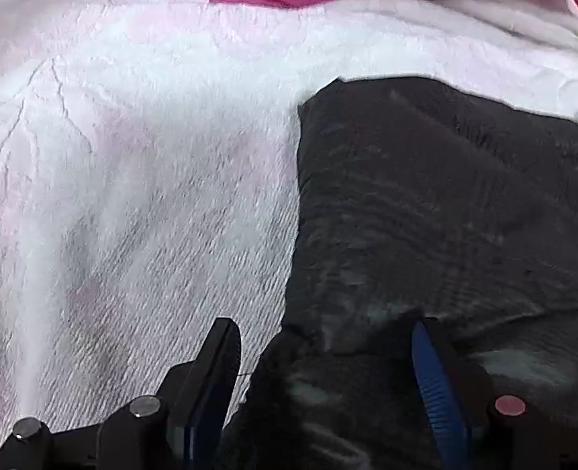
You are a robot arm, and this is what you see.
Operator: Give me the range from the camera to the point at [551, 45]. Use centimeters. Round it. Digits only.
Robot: 33
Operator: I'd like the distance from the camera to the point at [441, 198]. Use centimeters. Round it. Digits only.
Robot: 15
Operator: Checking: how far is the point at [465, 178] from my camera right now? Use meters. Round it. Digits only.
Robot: 0.16
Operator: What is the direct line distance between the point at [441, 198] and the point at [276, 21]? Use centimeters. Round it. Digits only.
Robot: 18
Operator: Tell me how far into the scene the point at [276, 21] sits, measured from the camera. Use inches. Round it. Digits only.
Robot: 10
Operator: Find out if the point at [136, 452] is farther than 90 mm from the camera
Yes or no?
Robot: No.
